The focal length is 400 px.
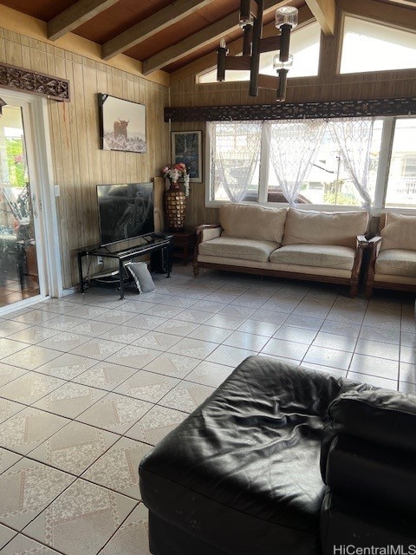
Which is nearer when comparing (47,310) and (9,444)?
(9,444)

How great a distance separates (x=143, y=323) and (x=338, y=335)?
5.72ft

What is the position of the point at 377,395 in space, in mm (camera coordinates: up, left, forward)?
(-295, -426, 1016)

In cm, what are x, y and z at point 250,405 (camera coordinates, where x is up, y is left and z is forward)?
(-53, -17, 166)

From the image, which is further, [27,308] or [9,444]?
[27,308]

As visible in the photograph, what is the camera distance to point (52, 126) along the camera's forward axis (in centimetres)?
411

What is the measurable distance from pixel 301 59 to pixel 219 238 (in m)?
2.54

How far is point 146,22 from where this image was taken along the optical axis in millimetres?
4250

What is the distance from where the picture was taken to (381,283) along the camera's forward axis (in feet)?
14.4

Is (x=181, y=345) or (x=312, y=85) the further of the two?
(x=312, y=85)

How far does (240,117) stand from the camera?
18.4 ft

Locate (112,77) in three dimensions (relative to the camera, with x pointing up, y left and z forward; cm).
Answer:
(237, 114, 479)

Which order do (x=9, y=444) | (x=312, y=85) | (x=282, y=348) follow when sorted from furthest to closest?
1. (x=312, y=85)
2. (x=282, y=348)
3. (x=9, y=444)

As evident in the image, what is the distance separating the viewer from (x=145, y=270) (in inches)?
188

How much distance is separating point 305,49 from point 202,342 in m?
4.14

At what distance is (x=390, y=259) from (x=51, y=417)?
363cm

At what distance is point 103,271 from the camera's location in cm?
499

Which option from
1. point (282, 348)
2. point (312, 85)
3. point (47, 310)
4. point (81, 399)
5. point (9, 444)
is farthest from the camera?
point (312, 85)

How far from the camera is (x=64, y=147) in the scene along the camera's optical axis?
428 centimetres

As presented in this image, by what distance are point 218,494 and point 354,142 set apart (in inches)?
194

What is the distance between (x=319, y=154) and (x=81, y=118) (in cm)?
302

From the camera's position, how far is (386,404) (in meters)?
0.97

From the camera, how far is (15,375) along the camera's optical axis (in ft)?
8.98
